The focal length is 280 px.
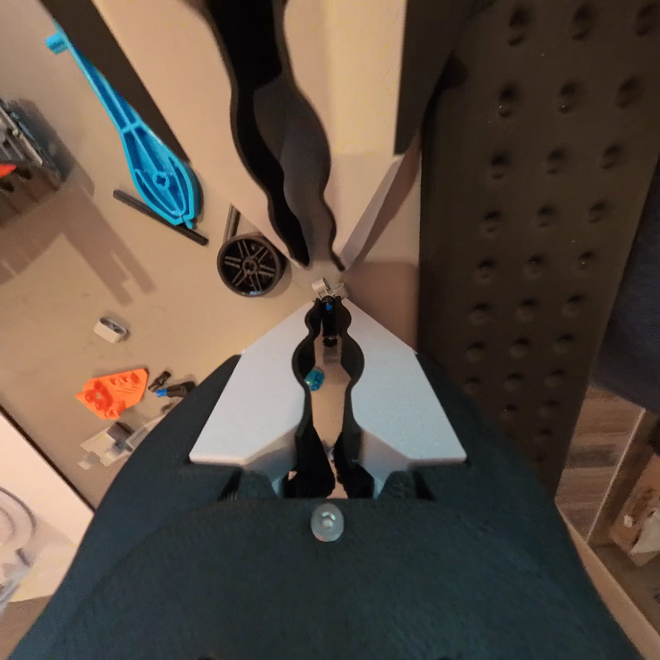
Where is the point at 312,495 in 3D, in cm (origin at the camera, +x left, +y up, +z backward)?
(0.5, -4.6, -7.7)

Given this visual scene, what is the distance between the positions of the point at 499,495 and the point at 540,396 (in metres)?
0.14

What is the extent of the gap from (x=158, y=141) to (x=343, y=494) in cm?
24.2

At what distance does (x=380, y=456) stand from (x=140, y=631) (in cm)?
4.9

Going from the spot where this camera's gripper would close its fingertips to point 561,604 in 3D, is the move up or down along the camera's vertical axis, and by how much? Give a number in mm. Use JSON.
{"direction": "down", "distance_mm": 56}

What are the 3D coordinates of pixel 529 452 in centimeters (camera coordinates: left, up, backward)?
(-12.8, -7.8, -17.7)

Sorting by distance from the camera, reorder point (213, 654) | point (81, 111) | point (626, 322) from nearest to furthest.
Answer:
point (213, 654), point (81, 111), point (626, 322)

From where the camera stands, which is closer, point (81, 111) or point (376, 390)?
point (376, 390)

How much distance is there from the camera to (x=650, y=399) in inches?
7.04

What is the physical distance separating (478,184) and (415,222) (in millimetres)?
33

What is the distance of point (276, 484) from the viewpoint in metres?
0.07

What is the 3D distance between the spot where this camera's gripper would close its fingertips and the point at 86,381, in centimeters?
16.9

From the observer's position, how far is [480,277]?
135 millimetres

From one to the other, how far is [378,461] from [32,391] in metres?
0.24

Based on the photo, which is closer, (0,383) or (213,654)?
(213,654)

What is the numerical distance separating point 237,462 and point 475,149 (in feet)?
0.47

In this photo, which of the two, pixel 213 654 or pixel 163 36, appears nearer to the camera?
pixel 213 654

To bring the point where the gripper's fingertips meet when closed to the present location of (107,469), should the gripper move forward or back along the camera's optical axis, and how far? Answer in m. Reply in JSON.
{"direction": "forward", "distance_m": 0.058}

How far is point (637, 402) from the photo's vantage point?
7.63 inches

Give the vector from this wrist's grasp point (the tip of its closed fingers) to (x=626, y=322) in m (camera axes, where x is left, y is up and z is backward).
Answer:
(-0.175, -0.011, -0.012)

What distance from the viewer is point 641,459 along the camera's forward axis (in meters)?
1.64

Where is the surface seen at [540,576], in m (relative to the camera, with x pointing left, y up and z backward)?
(-0.033, -0.039, -0.043)

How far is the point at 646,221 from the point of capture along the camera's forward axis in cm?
14.3

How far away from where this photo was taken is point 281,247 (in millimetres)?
117

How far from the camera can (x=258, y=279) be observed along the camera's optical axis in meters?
0.14

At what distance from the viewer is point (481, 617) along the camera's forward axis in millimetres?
39

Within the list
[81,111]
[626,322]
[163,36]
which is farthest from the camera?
[626,322]
